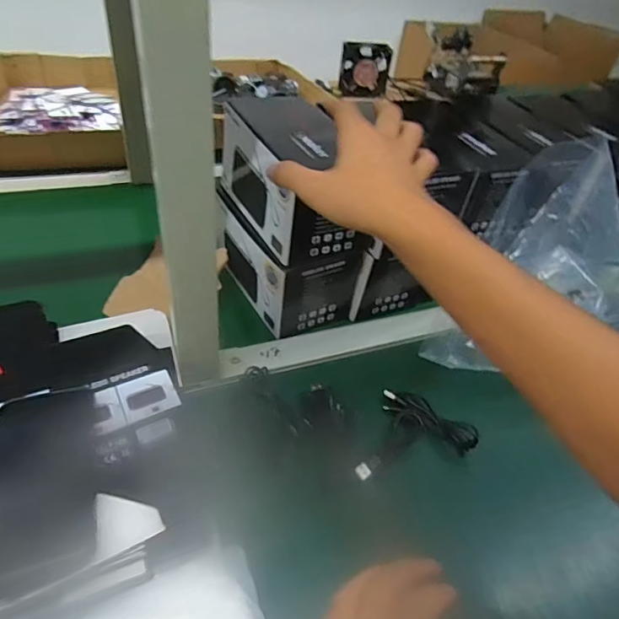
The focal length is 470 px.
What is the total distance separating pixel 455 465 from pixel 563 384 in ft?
0.729

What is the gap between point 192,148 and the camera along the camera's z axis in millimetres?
322

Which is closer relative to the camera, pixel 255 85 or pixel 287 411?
pixel 287 411

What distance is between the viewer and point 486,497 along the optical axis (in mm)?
439

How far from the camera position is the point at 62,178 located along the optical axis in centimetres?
79.6

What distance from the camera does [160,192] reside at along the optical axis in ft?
1.128

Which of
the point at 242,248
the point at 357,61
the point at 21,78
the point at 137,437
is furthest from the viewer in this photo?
the point at 357,61

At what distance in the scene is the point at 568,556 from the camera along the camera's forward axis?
1.326 feet

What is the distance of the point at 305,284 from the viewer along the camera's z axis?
522 millimetres

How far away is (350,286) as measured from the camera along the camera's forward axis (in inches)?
22.48

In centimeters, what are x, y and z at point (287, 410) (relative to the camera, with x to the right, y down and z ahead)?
(-2.2, 9.9, 46.4)

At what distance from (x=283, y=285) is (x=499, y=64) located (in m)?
1.131

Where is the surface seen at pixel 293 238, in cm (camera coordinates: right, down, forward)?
(-1.7, -7.2, 47.6)

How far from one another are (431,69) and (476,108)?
0.631 ft

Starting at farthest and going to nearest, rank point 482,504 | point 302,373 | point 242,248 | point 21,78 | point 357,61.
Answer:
point 357,61 → point 21,78 → point 242,248 → point 302,373 → point 482,504

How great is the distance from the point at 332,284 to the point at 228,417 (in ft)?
0.647

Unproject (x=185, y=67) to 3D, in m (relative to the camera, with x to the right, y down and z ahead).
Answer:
(-0.077, -0.150, 0.292)

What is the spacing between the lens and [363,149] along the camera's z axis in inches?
13.54

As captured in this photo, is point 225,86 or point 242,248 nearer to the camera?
point 242,248

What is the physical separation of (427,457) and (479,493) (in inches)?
2.19

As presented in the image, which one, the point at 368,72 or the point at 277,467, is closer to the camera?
the point at 277,467

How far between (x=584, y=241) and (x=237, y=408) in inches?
14.80

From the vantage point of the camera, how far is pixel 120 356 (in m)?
0.534
